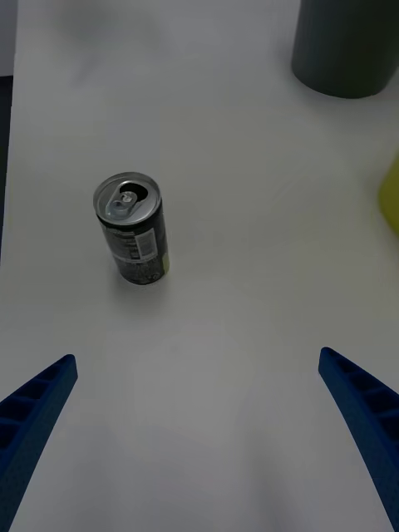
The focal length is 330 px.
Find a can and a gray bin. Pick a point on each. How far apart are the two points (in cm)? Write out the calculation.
Can: pixel (133, 230), depth ≈ 24.2 cm
Gray bin: pixel (345, 46), depth ≈ 42.3 cm
Difference across the image ≈ 35.7 cm
Depth difference = 42.3 - 24.2 = 18.1 cm
Distance = sqrt(difference across the image^2 + depth difference^2) = sqrt(35.7^2 + 18.1^2) = 40.0 cm
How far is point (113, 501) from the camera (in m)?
0.232
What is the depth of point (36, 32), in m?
0.538
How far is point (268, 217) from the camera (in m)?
0.367
